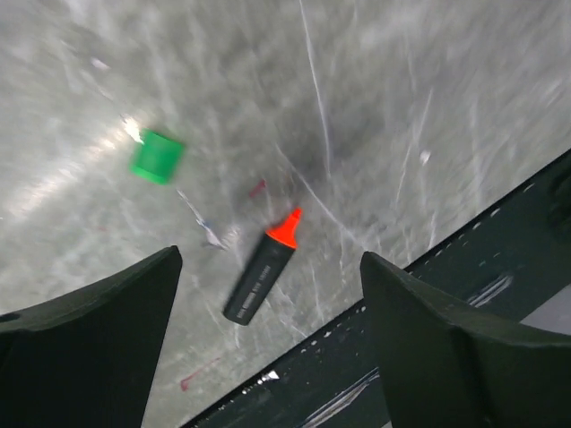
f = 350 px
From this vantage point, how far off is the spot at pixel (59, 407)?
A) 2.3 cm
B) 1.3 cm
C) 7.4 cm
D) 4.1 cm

C)

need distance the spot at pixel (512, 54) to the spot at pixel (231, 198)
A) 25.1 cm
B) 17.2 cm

A)

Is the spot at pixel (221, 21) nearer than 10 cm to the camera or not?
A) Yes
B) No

B)

